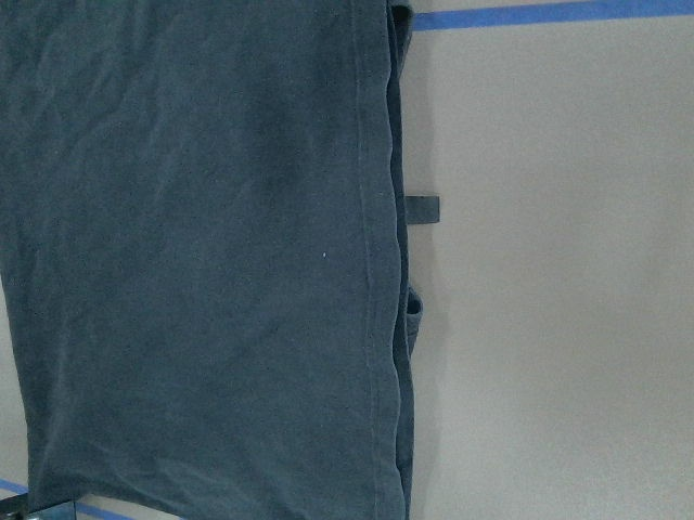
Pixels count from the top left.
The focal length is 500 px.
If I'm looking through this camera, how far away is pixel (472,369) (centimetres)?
Close to 31.8cm.
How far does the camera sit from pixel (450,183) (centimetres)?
30.4cm from the camera.
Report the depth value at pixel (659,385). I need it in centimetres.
The camera is 28.6cm from pixel (659,385).
